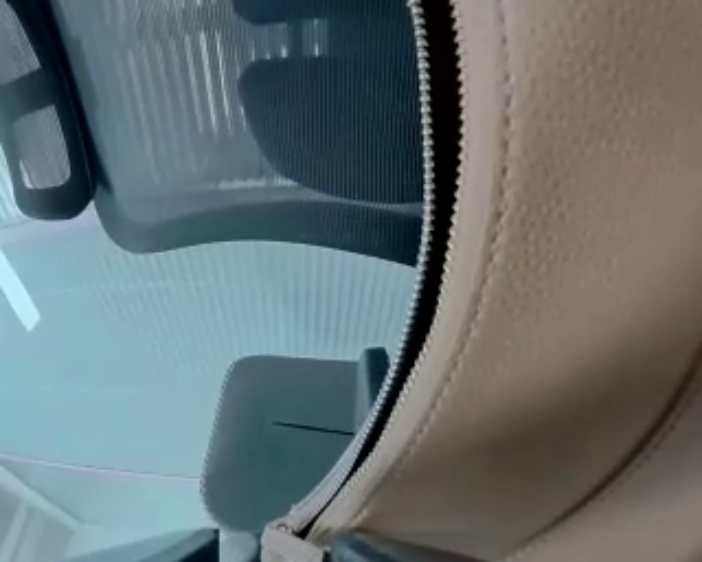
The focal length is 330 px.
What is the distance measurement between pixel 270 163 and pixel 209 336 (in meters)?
0.49

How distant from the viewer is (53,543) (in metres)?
1.35

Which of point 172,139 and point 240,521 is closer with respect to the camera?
point 240,521

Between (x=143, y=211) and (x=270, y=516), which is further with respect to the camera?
(x=143, y=211)

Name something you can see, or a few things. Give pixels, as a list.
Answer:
- bag (619, 194)

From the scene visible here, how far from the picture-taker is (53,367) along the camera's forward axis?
0.69m

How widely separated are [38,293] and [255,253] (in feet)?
1.78

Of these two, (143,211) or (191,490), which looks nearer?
(143,211)

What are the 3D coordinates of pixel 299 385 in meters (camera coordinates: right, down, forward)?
(-0.078, 0.163, 0.502)

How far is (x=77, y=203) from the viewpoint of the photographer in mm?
378

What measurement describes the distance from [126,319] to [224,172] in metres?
0.50

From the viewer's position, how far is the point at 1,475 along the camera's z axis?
3.309 feet

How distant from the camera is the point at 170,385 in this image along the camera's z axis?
30.44 inches

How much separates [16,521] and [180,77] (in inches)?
115.52

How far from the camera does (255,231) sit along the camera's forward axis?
0.41 m

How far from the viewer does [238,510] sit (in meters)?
0.30

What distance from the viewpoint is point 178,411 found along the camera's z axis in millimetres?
836

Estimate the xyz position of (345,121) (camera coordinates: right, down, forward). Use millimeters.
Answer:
(-1, -154, 325)
